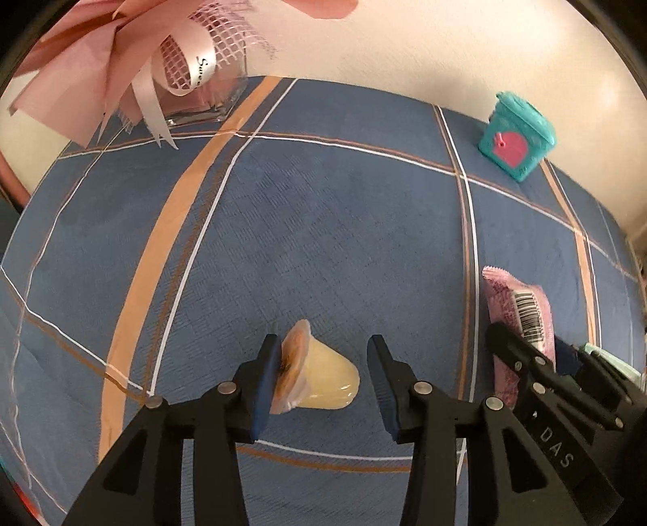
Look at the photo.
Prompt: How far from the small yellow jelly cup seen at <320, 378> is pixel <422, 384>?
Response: 4.0cm

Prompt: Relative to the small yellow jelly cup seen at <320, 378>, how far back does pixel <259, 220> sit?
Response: 6.8cm

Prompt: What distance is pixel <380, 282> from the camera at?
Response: 15.0cm

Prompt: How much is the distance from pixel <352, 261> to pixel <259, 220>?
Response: 6.8cm

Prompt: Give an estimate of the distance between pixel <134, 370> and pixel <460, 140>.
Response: 37.5cm

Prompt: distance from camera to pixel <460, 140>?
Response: 22.6cm

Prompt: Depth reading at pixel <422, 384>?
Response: 7.4cm

